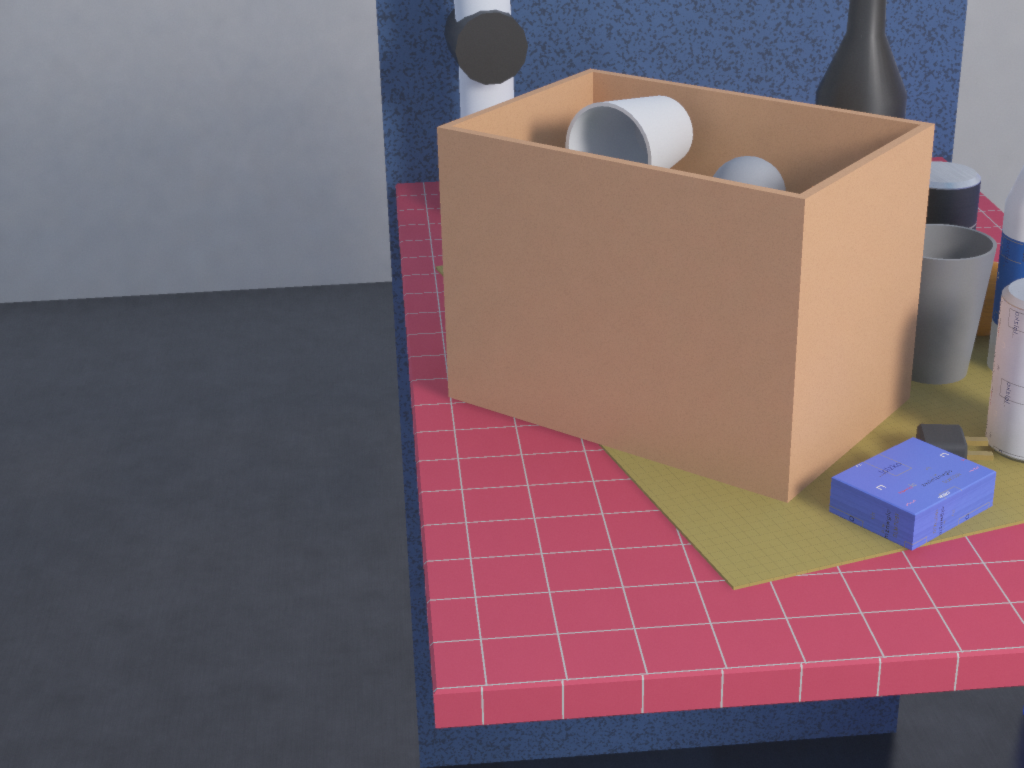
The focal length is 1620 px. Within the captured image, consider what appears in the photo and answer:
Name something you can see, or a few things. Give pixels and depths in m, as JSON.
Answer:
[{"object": "box", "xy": [912, 492], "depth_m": 1.070}]

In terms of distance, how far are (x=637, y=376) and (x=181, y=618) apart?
146.7cm

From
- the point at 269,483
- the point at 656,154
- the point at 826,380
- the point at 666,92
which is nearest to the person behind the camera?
the point at 826,380

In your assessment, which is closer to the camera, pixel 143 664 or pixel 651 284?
pixel 651 284

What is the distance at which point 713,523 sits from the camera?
109.4 cm

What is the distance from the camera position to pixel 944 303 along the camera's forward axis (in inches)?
48.99

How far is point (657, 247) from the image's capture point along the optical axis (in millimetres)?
1106

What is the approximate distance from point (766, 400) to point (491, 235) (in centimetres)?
24.3

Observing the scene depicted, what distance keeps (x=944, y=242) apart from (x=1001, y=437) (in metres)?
0.20

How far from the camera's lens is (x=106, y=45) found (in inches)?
133.96

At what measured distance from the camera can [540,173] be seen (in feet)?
3.75

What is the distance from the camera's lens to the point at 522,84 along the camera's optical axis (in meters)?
1.75

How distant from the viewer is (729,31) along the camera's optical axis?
1.74m

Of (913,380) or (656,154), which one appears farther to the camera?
(913,380)

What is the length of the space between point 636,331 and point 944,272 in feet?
0.85

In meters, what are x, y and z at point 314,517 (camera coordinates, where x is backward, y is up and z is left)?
(-2.720, -0.224, 0.332)

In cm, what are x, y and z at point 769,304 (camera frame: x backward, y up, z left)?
(-106.8, 5.2, -17.0)

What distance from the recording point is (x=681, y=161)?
1.30 metres
